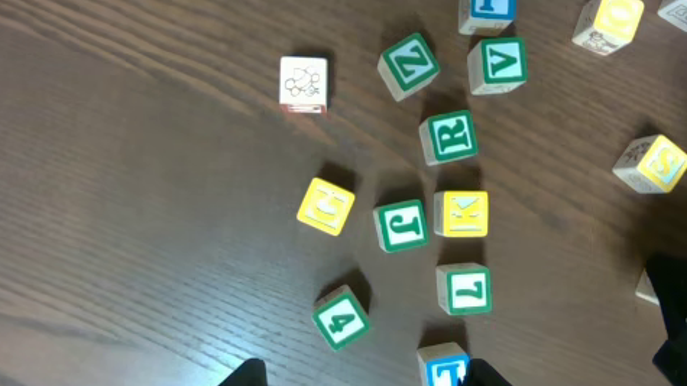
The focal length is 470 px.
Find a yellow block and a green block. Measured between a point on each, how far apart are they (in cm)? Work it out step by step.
Yellow block: pixel (323, 210), depth ≈ 30.6 cm
Green block: pixel (401, 221), depth ≈ 31.0 cm
Offset across the image ≈ 5.2 cm
Depth offset = 31.0 - 30.6 = 0.4 cm
Straight-line distance = √(offset across the image² + depth offset²) = √(5.2² + 0.4²) = 5.2 cm
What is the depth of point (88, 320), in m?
0.33
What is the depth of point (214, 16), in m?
0.33
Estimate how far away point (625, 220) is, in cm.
35.2
